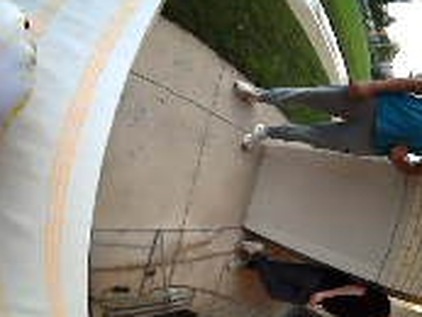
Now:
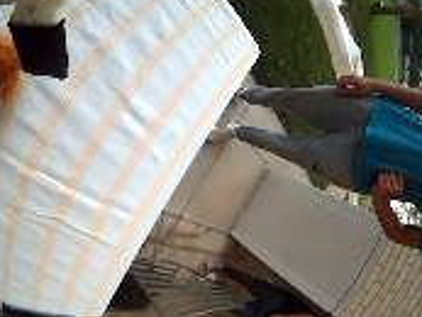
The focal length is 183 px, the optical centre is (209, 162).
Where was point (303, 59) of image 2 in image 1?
[262, 17]
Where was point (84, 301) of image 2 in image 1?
out of view
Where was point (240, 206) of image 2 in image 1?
[245, 195]
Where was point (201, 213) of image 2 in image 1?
[204, 217]
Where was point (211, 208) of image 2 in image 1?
[213, 209]
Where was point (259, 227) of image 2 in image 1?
[273, 212]
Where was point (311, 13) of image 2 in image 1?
out of view
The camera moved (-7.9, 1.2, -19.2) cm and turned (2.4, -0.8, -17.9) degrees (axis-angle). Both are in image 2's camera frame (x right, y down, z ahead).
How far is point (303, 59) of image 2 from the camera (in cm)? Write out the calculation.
Match in image 1: (262, 17)
Lens distortion: too large to triangulate
Depth by eye ≈ 161.2 cm
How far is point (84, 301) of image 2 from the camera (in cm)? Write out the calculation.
Match in image 1: out of view, so can't triangulate
Depth by eye ≈ 27.1 cm
